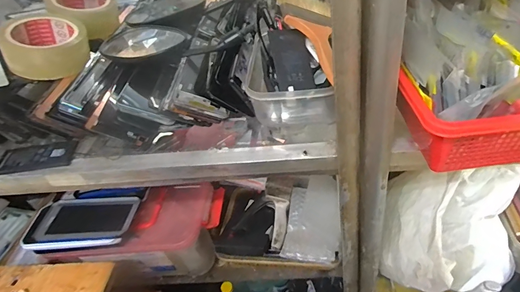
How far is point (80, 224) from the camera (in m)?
0.664
